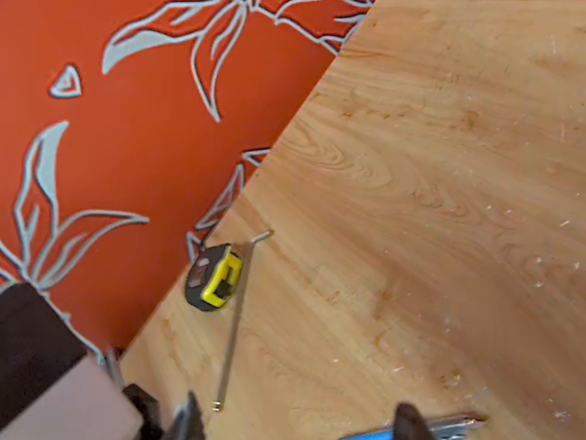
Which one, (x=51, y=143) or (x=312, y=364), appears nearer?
(x=312, y=364)

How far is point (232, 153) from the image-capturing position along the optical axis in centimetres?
77.6

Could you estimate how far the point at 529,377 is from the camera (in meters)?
0.369

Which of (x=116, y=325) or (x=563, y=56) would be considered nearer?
(x=563, y=56)

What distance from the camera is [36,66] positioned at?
24.52 inches

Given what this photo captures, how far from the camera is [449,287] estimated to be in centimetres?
44.2

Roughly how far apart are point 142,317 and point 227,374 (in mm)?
265

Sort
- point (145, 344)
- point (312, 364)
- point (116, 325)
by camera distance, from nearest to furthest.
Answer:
point (312, 364), point (145, 344), point (116, 325)

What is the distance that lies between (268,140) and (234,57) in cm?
13.0

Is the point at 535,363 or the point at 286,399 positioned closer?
the point at 535,363

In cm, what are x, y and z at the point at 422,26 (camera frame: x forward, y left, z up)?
(63.1, -16.0, 22.5)

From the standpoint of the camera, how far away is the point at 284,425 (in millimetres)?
499

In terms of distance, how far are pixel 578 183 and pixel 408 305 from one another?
0.161 meters

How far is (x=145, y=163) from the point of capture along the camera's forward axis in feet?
2.374

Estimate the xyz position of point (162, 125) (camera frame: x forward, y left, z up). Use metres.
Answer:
(0.716, 0.177, 0.124)

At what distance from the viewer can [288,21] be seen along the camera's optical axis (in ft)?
2.449

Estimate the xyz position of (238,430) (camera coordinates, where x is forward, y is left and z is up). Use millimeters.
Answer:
(536, 51, -178)

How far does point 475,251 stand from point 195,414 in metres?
0.379

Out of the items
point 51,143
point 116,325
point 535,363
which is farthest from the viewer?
point 116,325

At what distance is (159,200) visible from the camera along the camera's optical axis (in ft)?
2.461

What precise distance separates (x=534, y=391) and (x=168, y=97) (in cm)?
53.7

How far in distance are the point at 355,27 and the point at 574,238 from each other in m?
0.516

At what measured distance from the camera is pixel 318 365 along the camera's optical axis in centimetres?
50.3
